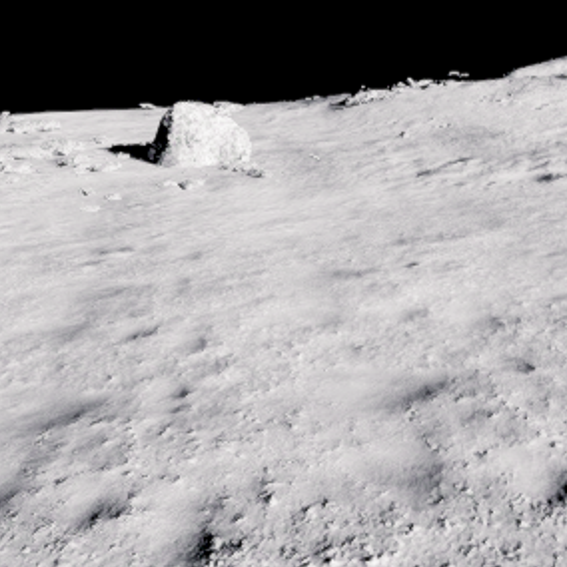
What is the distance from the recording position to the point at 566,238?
1321 cm

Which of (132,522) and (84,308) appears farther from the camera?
(84,308)

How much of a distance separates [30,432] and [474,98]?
2943 centimetres

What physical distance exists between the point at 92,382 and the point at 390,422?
3777mm

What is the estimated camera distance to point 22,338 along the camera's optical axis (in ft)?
31.8

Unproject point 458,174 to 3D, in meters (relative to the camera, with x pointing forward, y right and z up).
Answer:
(19.71, 4.83, 3.22)

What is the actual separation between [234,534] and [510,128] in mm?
25016

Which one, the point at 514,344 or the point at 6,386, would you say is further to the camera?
the point at 514,344

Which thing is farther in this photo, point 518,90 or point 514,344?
point 518,90

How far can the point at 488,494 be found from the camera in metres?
6.19

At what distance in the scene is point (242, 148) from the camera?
21942 mm

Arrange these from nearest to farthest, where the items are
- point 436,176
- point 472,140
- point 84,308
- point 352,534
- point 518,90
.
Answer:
point 352,534, point 84,308, point 436,176, point 472,140, point 518,90

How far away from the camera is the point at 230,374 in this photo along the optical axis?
8.54 metres

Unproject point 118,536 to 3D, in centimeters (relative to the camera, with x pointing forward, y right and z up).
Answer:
(562, -147, -221)

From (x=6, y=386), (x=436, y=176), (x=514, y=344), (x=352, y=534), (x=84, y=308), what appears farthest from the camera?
(x=436, y=176)

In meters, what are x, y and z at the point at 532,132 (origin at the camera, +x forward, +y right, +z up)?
(26.26, 9.07, 5.81)

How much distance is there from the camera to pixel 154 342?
9.52 metres

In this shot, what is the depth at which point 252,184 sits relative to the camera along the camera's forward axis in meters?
19.1

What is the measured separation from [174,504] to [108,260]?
7.88 meters

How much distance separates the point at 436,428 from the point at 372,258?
5.91m

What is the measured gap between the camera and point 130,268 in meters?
12.6

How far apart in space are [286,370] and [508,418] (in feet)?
8.49

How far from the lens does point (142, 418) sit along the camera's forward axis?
24.7ft
